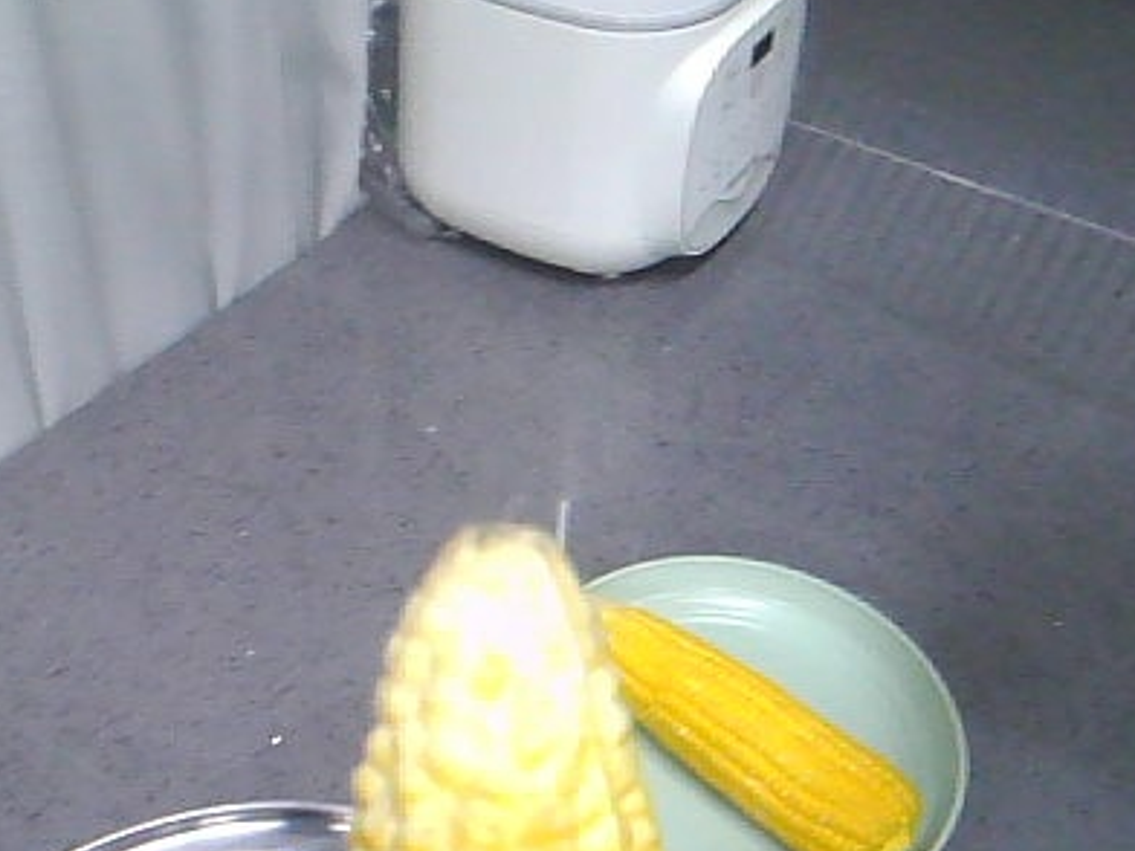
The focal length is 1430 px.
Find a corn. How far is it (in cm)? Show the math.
Position in the image: (800, 777)
Endpoints: (714, 786), (781, 688)
Apparent span = sqrt((781 - 714)^2 + (786 - 688)^2) = 119 px
Real span: about 4.9 cm
Distance from the camera = focal length * real span / apparent span = 1430 * 4.9 / 119 = 58.9 cm
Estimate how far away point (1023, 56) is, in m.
1.04
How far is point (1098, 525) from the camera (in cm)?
73.1
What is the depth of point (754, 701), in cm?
58.6
